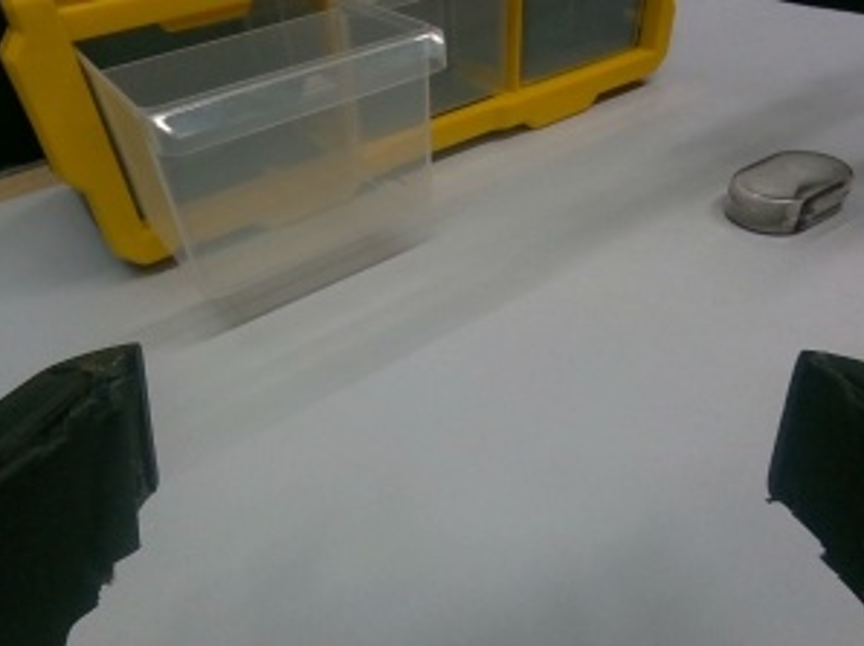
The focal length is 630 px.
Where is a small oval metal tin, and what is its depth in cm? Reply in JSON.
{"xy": [790, 189], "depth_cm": 29.9}
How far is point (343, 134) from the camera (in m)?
0.247
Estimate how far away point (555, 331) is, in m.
0.262
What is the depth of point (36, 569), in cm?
6.5
